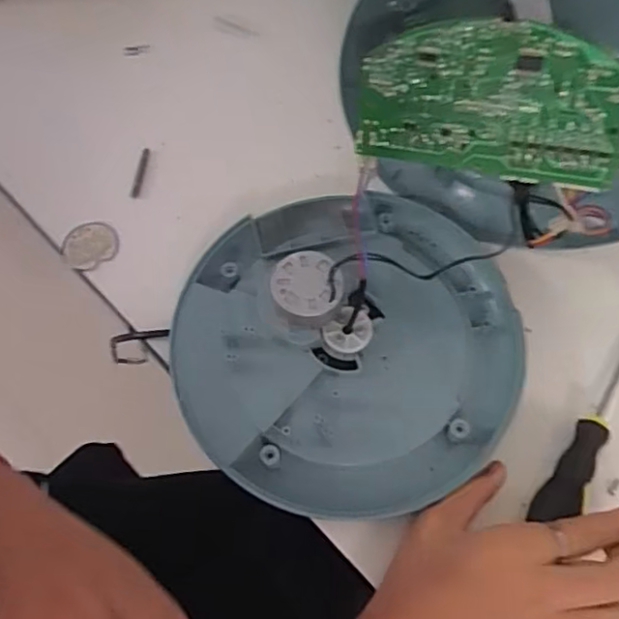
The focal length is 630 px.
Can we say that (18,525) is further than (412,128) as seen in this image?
No

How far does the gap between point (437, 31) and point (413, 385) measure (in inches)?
8.73

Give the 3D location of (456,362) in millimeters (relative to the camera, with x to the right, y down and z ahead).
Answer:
(104, 37, 445)

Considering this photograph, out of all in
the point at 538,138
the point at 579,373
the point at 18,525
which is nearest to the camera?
the point at 18,525

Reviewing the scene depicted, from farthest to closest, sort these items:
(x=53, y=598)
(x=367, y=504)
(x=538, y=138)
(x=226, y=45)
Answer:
(x=226, y=45) > (x=367, y=504) > (x=538, y=138) > (x=53, y=598)

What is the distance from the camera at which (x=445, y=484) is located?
0.400m

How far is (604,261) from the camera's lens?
48.5cm

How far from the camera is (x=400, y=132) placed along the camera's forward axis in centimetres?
36.7

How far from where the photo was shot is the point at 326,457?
409 millimetres

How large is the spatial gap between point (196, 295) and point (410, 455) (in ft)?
0.606

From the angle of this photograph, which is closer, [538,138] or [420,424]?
[538,138]

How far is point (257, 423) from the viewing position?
16.30 inches

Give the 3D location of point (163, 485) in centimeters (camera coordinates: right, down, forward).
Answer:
(-14.7, 17.7, 63.8)

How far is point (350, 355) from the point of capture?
0.432 meters

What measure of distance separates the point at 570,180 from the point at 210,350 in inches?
9.74

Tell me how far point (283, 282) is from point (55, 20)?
39.2cm

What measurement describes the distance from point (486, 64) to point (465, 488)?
0.819 ft

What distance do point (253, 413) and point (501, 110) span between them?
237mm

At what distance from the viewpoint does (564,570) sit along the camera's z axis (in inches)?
13.55

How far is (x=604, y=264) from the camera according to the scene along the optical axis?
1.587 ft

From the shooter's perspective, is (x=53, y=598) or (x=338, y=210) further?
(x=338, y=210)

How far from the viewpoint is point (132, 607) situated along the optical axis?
29.5 centimetres

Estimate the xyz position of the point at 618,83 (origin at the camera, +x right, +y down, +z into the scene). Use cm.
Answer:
(15.8, -11.6, 32.4)
